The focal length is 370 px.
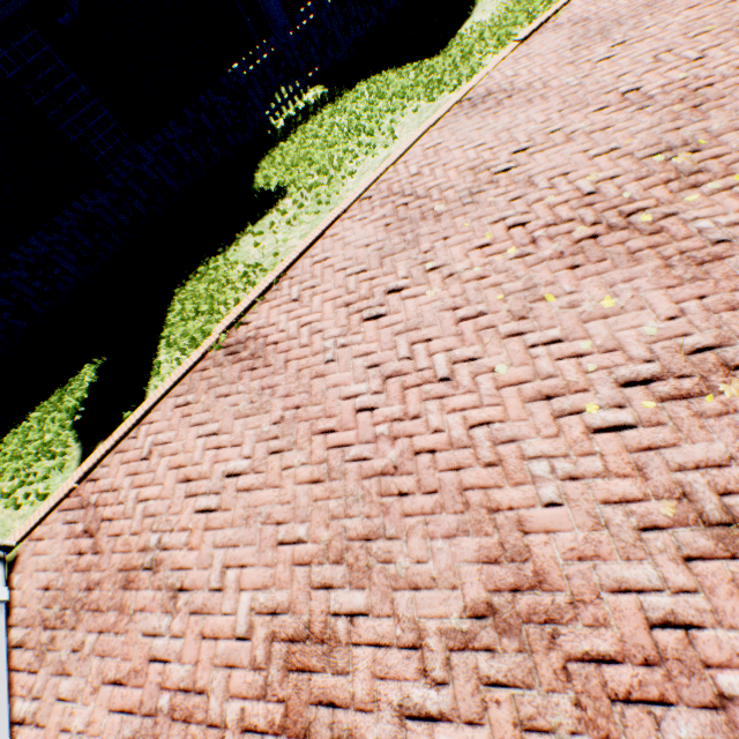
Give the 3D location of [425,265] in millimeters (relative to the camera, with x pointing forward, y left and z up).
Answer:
(4344, -658, 1228)

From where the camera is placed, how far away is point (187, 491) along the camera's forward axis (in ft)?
12.7

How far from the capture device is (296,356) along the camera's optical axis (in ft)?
14.3

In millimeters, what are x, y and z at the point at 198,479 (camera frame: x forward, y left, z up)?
(3908, 1814, -1166)

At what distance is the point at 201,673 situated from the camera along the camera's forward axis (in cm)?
284

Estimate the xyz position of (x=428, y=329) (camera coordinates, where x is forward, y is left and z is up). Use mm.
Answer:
(3801, -612, 410)

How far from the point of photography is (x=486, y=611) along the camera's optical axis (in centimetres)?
237

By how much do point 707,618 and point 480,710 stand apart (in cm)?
134

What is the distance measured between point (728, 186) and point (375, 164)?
15.0 ft

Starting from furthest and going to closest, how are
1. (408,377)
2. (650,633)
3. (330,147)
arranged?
1. (330,147)
2. (408,377)
3. (650,633)

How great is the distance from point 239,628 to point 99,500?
2.60m

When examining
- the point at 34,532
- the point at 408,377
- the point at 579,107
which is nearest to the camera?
the point at 408,377

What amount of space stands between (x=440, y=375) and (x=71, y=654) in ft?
13.9

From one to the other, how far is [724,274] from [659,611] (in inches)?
102

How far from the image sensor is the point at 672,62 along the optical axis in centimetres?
472

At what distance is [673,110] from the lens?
4.21m

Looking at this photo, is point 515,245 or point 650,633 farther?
point 515,245

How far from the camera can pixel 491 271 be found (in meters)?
3.90

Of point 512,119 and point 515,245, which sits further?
point 512,119

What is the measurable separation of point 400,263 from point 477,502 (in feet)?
9.63

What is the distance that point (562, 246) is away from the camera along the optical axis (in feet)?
12.2

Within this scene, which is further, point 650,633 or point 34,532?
point 34,532

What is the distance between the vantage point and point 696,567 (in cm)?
211
